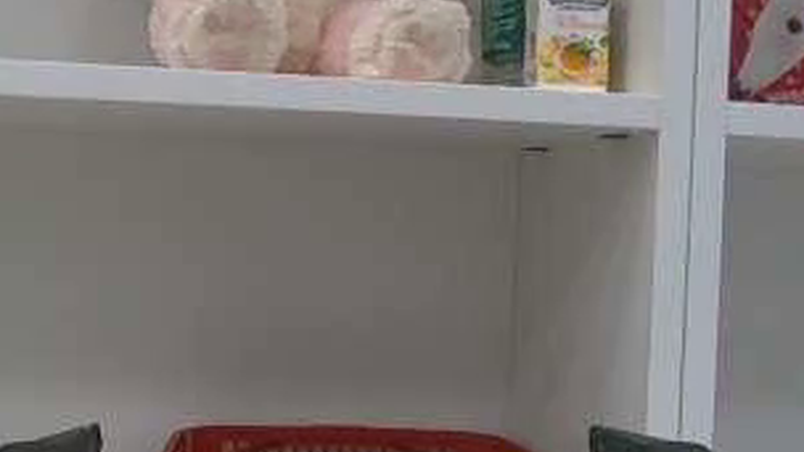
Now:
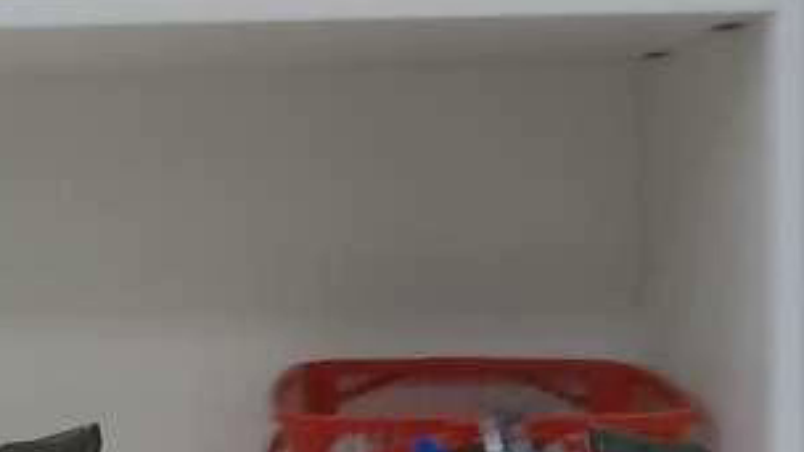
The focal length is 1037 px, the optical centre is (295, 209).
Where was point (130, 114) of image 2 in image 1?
[24, 173]
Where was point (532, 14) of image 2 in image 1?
[447, 116]
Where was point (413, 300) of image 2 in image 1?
[297, 370]
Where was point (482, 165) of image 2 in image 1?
[369, 242]
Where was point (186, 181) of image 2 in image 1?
[77, 242]
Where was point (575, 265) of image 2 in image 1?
[451, 342]
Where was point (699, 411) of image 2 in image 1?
out of view
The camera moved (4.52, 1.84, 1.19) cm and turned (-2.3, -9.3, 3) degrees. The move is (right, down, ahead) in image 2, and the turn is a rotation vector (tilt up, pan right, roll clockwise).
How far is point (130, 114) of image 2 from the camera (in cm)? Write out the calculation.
Match in image 1: (24, 173)
Lens distortion: small
Corrected for the turn = (24, 173) rotated by (2.3, 9.3, -3) degrees = (195, 142)
Parallax in x = 195 - 130 = 65 px
Pixels from centre = 195 - 295 = -100 px
Depth = (focal length × move right - pixels from centre × move ahead) / parallax = (1037 × 4.52 - (-100) × 1.19) / 65 = (4687.24 - (-119)) / 65 = 4806.24 / 65 = 73.9 cm
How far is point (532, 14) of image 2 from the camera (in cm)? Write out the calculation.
Match in image 1: (447, 116)
Lens distortion: small
Corrected for the turn = (447, 116) rotated by (2.3, 9.3, -3) degrees = (619, 57)
Parallax in x = 619 - 532 = 87 px
Pixels from centre = 619 - 295 = 324 px
Depth = (focal length × move right - pixels from centre × move ahead) / parallax = (1037 × 4.52 - 324 × 1.19) / 87 = (4687.24 - 385.56) / 87 = 4301.68 / 87 = 49.4 cm
